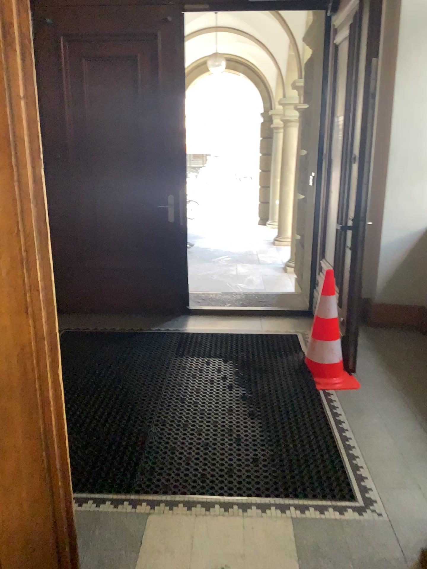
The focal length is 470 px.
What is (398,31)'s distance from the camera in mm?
3621

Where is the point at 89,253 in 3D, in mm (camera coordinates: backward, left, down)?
(-4430, 1155, -232)

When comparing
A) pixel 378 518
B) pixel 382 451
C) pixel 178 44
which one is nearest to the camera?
pixel 378 518

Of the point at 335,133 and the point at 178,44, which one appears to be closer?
the point at 335,133

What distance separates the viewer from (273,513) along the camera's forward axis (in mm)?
1982

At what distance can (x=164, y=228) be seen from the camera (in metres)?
4.31

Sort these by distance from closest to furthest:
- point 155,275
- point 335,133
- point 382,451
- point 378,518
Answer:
1. point 378,518
2. point 382,451
3. point 335,133
4. point 155,275

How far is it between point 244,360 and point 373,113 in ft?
6.12

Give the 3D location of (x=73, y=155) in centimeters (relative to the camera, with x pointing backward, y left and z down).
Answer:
(-423, 124, -109)

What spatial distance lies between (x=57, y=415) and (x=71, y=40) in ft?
12.0

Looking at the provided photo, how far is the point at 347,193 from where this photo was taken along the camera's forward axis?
2.99 metres

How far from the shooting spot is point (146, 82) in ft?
13.1

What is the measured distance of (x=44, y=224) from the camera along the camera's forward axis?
1.09 m

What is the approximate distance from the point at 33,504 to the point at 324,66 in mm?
3508

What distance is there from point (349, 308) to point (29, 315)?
2427mm

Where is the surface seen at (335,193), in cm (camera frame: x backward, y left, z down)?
(-367, -95, -66)

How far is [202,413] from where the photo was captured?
276 centimetres

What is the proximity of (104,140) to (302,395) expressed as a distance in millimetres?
2739

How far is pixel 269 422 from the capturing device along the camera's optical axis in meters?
2.66

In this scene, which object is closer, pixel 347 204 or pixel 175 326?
pixel 347 204

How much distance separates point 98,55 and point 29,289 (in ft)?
11.4

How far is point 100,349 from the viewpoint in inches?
144

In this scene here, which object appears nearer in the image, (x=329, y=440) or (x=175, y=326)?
(x=329, y=440)
